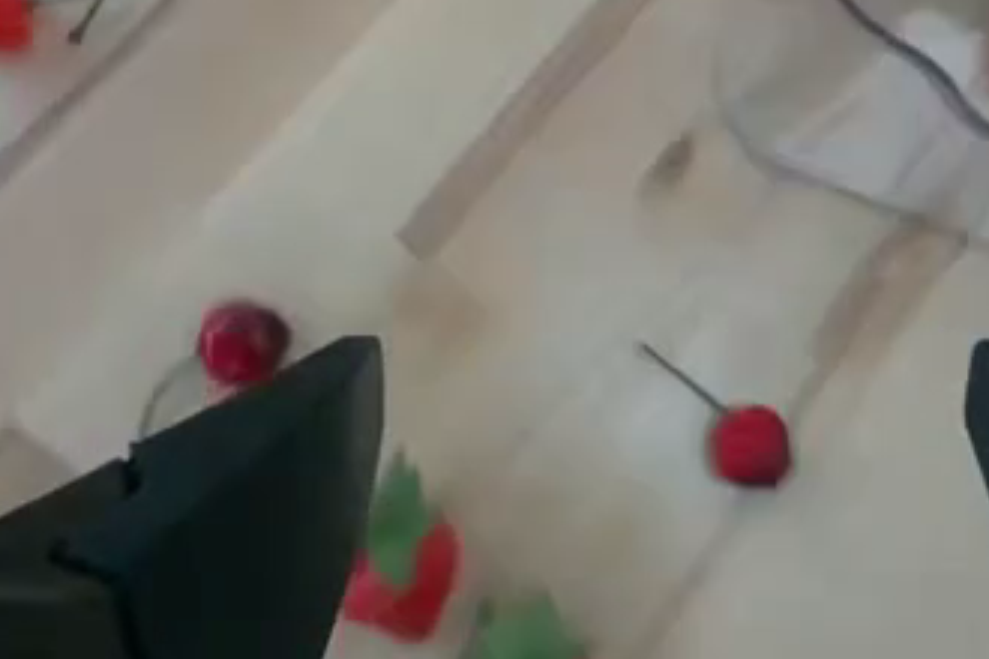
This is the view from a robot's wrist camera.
Is the cherry at (750, 447) on the gripper's right or left side? Answer in a sentence. -> Relative to the end effector, the cherry at (750, 447) falls on the right.
Given the gripper's current pointing direction, how far ahead of the fingertips is the cherry at (750, 447)? A rough figure will do. Answer in a sentence. -> Projected onto the approach axis, the distance from the fingertips to the cherry at (750, 447) comes to 0.12 m.
up or down in the picture so the gripper points at the cherry at (750, 447)
Answer in a sentence. -> Per the wrist feed, pointing the jaws at the cherry at (750, 447) needs a move down.
